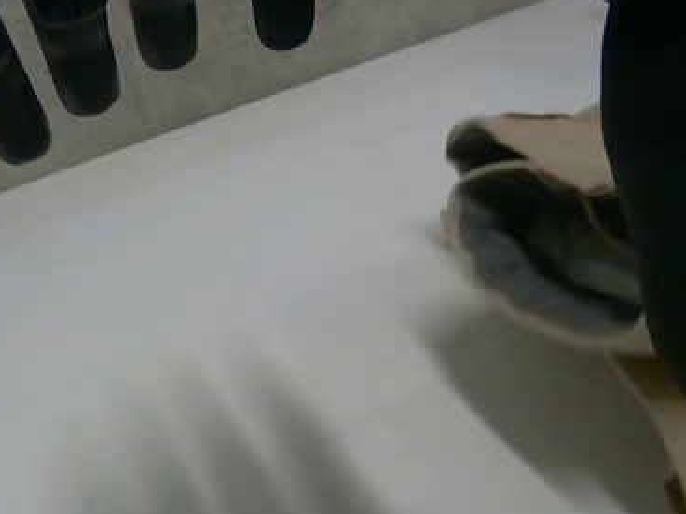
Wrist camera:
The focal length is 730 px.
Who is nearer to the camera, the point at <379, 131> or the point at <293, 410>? the point at <293, 410>
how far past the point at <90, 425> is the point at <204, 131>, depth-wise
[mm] 413 mm
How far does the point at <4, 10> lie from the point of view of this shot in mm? 644 mm
